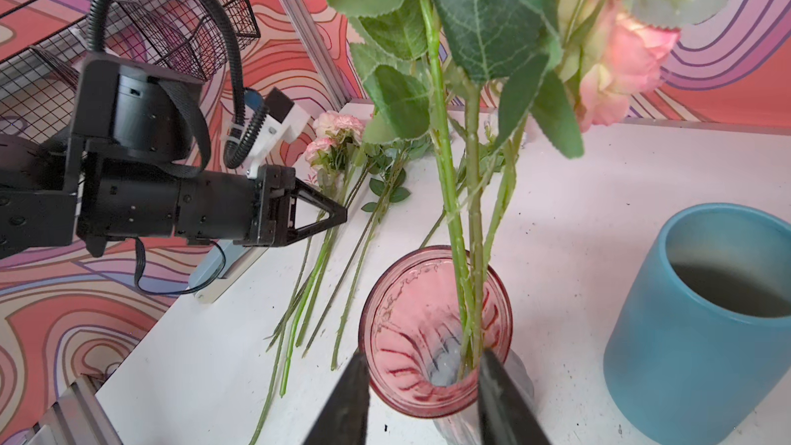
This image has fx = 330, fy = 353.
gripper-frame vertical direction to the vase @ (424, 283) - down
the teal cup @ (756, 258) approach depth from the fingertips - 9.9 cm
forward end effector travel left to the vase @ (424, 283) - 13.3 cm
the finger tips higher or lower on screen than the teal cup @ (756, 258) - lower
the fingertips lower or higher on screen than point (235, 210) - lower
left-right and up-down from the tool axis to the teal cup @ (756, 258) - 20.2 cm to the right and 4.2 cm down
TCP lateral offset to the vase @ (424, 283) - 0.2 cm to the right
